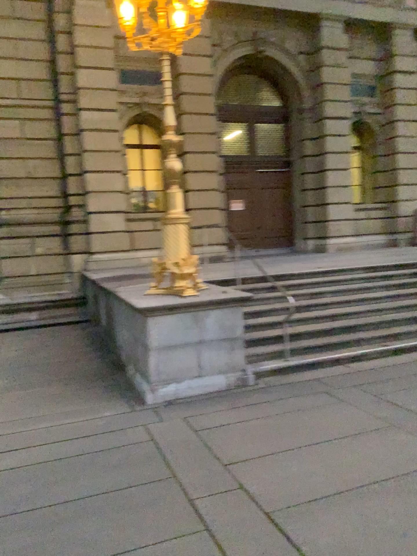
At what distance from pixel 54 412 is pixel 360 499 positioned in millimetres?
3263

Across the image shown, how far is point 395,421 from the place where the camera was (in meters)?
4.27

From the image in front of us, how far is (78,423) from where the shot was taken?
4676mm

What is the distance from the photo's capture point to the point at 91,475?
362 centimetres

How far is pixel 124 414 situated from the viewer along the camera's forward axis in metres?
4.86

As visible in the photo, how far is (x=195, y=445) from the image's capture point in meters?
4.07

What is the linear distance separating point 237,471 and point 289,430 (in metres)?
0.87

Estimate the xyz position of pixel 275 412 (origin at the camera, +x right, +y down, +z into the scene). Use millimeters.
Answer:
(693, 1429, 4691)

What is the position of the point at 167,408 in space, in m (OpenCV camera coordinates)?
(-0.44, 1.47, 4.99)

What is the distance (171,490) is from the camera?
3.35 meters

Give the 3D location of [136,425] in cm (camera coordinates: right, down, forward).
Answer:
(-70, 152, 457)

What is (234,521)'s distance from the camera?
2.95 m

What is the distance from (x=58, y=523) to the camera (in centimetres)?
302

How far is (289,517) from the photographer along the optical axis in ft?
9.69
